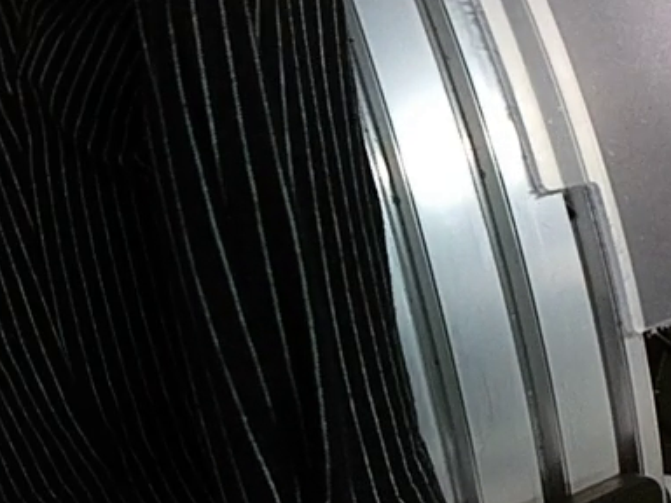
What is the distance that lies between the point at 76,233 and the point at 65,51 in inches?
2.27

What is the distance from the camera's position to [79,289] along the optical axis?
0.159 m

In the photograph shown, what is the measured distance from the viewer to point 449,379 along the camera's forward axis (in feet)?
0.555

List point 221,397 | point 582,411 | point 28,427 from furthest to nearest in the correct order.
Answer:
point 582,411
point 28,427
point 221,397

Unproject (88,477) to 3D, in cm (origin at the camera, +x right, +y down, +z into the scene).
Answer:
(-7.1, 6.5, 15.3)

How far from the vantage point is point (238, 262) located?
0.101 metres

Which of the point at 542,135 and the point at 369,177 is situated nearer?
the point at 369,177

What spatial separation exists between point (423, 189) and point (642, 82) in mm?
96

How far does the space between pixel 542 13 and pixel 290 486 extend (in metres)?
0.170

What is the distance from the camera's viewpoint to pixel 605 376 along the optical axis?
0.177 metres

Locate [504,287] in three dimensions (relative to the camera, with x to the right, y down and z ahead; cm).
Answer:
(5.1, 1.0, 17.4)

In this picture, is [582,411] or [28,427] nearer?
[28,427]

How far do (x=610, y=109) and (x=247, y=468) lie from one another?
0.167 metres

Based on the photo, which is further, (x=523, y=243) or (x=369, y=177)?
(x=523, y=243)

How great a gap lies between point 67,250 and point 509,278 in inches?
5.16

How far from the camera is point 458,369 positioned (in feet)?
0.557

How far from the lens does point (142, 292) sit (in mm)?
163

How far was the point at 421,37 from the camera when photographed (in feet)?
0.587

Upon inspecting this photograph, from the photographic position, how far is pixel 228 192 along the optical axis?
10.5cm

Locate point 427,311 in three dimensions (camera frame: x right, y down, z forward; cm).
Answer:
(2.7, 1.7, 17.1)

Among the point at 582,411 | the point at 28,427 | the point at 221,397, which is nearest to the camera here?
the point at 221,397

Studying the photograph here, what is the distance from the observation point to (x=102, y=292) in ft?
0.526

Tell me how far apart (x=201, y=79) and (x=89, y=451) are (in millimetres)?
111
